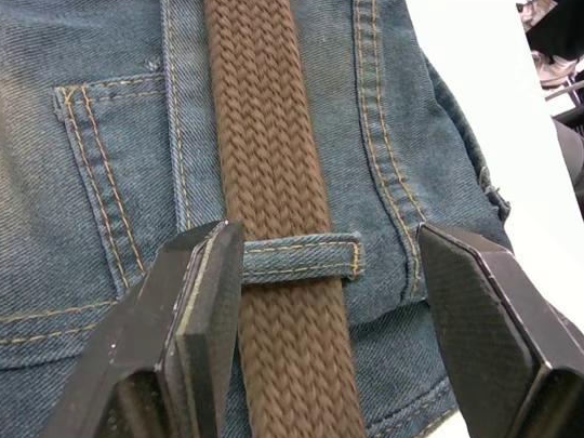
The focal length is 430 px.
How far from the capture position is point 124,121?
0.445ft

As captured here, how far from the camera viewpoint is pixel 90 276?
11.5 centimetres

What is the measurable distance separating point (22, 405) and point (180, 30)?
0.397ft

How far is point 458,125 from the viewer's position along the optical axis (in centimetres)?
18.0

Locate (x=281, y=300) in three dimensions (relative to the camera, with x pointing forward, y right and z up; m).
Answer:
(0.113, -0.003, -0.021)

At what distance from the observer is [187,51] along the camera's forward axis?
0.15m

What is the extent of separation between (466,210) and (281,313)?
0.08m

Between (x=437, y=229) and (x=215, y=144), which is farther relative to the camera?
(x=215, y=144)

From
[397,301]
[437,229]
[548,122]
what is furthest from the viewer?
[548,122]

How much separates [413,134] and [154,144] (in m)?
0.10

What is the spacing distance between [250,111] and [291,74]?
2.2 centimetres

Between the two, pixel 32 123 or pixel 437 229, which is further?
pixel 32 123

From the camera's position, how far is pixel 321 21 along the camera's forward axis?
0.556ft

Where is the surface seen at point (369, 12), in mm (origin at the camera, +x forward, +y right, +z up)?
(176, 32, 86)

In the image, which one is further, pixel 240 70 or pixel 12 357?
pixel 240 70

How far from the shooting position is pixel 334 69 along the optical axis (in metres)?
0.17

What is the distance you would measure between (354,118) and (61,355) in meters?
0.12

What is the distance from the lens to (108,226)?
0.12 meters

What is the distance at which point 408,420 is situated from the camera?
0.12 metres

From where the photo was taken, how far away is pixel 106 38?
146 mm

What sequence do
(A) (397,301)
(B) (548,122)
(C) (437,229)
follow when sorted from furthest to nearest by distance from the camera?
(B) (548,122) > (A) (397,301) > (C) (437,229)

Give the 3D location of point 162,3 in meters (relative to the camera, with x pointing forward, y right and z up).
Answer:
(0.152, -0.046, 0.076)

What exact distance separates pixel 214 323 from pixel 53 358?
0.06 metres
